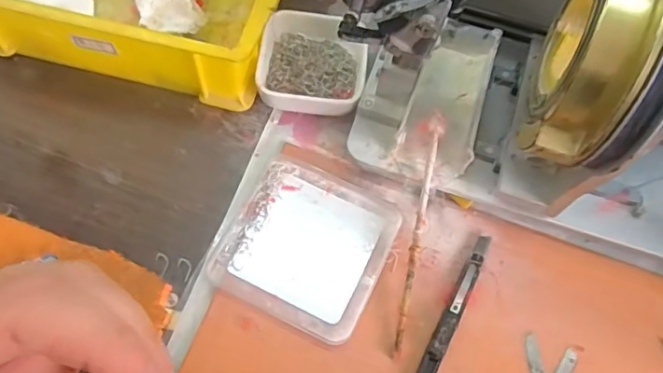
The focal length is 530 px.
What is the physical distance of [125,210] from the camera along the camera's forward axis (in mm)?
383

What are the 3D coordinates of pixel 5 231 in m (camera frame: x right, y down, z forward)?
(-0.219, 0.030, 0.359)

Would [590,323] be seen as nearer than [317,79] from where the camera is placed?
Yes

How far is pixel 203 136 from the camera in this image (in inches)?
16.15

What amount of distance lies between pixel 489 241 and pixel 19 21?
1.250 feet

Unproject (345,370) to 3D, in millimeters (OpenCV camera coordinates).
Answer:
(9, 117, 340)

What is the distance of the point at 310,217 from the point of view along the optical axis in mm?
382

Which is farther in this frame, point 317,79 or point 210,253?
point 317,79

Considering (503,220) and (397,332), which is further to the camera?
(503,220)

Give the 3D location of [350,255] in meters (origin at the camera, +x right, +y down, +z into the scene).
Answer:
(0.013, 0.048, 0.372)

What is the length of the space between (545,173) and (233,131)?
230 millimetres

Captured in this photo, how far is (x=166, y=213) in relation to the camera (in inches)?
15.12

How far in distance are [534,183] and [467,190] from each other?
0.045 meters

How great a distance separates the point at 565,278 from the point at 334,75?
0.745ft

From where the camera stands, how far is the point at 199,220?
382mm

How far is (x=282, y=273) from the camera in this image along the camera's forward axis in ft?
1.194

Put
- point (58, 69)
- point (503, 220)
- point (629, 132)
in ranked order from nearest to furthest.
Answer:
point (629, 132) → point (503, 220) → point (58, 69)

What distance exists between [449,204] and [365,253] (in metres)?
0.074

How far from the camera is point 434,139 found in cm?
37.5

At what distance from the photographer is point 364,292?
36.0 cm

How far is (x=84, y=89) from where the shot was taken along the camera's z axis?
428mm

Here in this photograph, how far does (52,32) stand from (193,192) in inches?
6.37

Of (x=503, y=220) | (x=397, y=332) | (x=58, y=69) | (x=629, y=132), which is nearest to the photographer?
(x=629, y=132)
